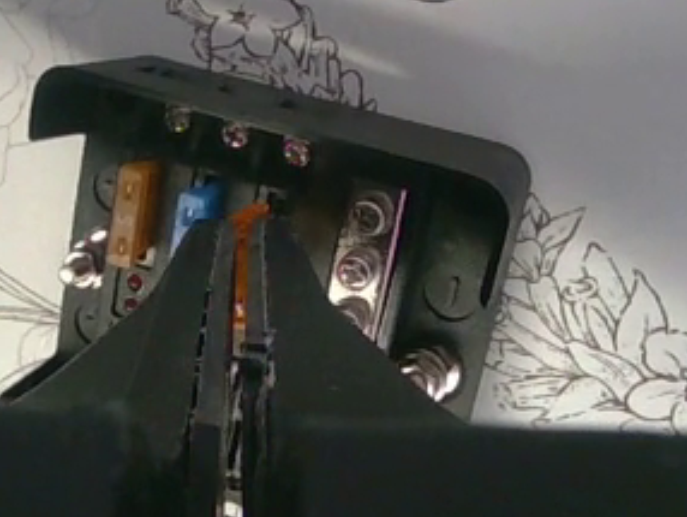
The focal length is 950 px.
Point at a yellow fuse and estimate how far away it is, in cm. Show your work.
Location: (133, 224)
Edge pixels: (127, 268), (142, 161)
Apparent size = √((142 - 127)² + (268 - 161)²) = 108 px
True size ≈ 2.0 cm
Distance = focal length × true size / apparent size = 950 × 2.0 / 108 = 17.6 cm
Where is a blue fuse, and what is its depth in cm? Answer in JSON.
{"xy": [202, 200], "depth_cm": 16.4}
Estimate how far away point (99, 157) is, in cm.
18.1
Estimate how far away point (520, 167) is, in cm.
16.8
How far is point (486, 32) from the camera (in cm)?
17.4
